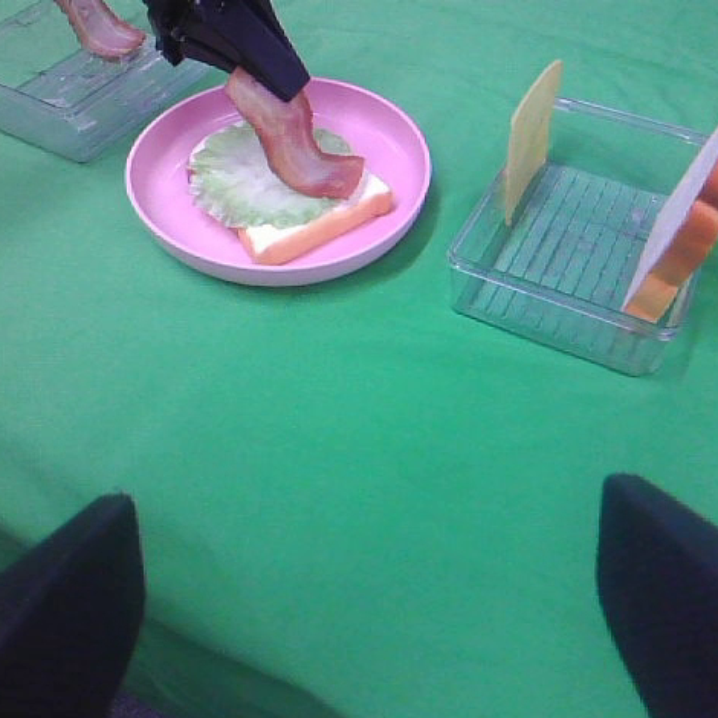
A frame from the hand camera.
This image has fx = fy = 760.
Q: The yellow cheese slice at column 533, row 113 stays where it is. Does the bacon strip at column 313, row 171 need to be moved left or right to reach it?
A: right
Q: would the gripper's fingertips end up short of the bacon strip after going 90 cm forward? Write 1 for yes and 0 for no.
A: 0
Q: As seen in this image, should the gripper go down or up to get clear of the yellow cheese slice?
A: down
